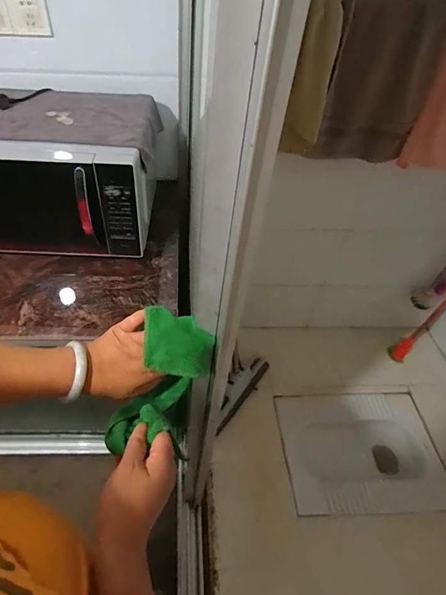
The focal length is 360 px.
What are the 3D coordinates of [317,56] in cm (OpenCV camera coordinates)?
(20.5, -52.9, 78.4)

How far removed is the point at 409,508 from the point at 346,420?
0.335 metres

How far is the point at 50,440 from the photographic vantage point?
4.141 feet

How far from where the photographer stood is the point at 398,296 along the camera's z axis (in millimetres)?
1599

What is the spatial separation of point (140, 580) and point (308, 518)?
1.136 metres

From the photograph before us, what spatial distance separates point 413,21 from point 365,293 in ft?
3.376

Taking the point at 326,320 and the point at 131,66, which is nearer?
the point at 131,66

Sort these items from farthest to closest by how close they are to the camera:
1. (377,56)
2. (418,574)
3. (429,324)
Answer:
(429,324) > (418,574) > (377,56)

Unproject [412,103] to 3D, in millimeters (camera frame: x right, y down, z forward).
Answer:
(445, -462, 874)

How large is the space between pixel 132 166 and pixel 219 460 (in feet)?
3.818

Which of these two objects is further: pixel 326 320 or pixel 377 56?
pixel 326 320

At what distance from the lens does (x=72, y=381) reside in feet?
1.405

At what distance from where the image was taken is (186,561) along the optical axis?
3.603 feet

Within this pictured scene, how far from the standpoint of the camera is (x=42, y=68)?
2.677 feet

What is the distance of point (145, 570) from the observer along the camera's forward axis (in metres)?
0.318

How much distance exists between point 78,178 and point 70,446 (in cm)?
102.2

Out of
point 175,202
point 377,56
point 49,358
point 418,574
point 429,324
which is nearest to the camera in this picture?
point 49,358

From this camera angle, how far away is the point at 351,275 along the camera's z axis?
5.034 feet

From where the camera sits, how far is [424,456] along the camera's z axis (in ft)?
4.892

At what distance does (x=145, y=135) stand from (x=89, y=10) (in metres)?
0.344

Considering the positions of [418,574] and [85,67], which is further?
[418,574]

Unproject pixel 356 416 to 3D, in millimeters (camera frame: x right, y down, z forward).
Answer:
(538, 480, 1564)

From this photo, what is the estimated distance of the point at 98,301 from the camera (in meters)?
0.772
